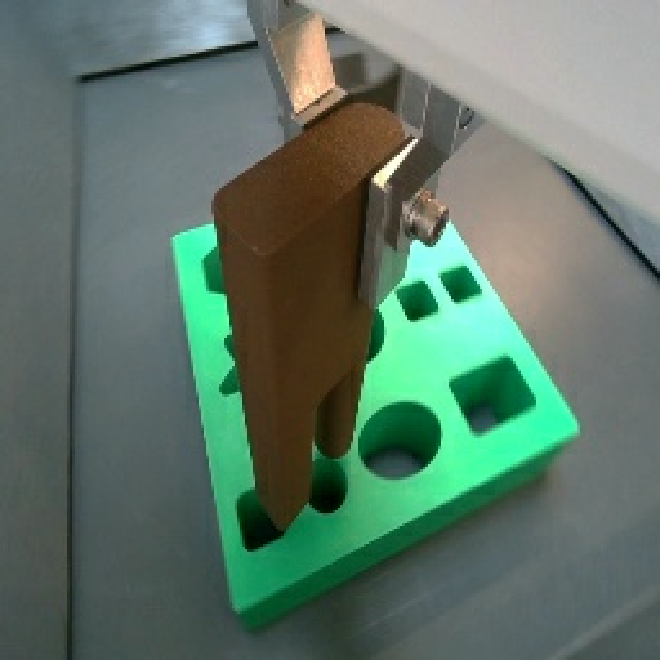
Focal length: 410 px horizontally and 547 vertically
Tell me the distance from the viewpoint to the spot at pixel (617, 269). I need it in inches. 15.7 inches
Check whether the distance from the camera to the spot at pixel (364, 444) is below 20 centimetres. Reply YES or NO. NO
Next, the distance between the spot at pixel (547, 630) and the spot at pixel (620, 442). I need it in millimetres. 133 millimetres
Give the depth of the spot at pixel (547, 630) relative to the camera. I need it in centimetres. 25.2 centimetres
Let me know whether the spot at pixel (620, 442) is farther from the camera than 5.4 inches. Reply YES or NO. YES
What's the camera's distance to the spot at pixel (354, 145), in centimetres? 12.4 centimetres
